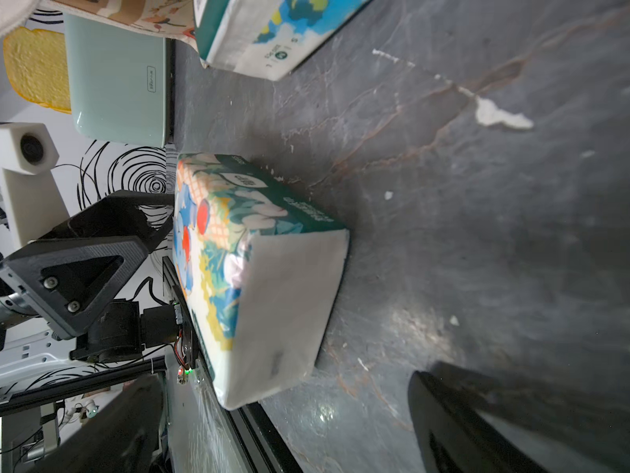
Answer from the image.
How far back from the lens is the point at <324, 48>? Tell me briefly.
The depth is 140 mm.
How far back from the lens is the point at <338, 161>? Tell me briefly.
The depth is 134 mm.
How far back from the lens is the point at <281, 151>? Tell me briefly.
The depth is 176 mm.
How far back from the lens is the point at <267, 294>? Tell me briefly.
The depth is 110 mm.
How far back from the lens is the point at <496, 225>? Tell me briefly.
The depth is 83 mm.
